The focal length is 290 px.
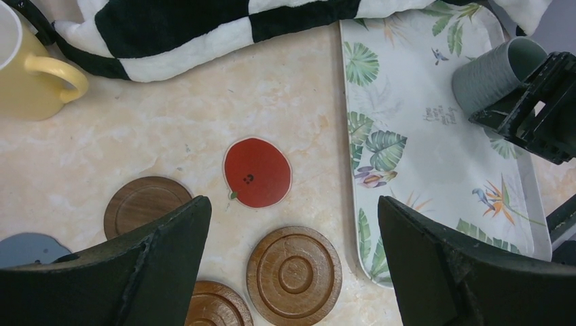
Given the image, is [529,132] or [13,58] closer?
[13,58]

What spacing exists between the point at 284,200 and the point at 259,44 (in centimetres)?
21.3

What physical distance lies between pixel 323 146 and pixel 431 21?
0.304 metres

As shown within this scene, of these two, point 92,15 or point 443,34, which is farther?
point 443,34

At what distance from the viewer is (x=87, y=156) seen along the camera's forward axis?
0.311 m

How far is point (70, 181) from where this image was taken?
0.301 meters

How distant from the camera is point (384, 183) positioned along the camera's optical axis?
388 mm

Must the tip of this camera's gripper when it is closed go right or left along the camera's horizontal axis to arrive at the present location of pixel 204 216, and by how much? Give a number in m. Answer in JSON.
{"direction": "left", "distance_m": 0.042}

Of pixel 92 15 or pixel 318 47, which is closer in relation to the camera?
pixel 92 15

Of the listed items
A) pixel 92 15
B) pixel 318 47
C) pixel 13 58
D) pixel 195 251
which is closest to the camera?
pixel 195 251

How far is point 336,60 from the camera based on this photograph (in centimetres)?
42.2

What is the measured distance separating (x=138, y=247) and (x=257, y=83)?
325mm

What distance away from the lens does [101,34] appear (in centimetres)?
26.0

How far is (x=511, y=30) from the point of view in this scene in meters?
0.516

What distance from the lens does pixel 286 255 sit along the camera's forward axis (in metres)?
0.331

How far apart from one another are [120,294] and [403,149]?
39.1 cm

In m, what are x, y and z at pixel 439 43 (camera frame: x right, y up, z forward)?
(0.239, 0.195, 0.475)

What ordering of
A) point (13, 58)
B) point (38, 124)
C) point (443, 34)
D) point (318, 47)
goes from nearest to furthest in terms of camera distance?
1. point (13, 58)
2. point (38, 124)
3. point (318, 47)
4. point (443, 34)

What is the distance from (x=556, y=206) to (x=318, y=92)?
1.396ft

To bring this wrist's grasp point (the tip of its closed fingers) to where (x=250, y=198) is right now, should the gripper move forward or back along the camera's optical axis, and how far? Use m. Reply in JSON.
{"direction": "forward", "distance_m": 0.194}

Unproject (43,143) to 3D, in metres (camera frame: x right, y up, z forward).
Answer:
(-0.260, 0.020, 0.303)

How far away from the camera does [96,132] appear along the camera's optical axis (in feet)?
1.045

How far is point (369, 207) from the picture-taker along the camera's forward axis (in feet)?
1.230

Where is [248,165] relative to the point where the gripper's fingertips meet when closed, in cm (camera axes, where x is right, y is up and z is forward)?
(-5.2, 1.7, 20.3)

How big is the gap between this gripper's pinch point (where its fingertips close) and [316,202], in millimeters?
218

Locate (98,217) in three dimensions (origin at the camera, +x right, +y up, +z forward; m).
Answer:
(-0.200, -0.056, 0.299)

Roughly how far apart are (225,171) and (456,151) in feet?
1.091
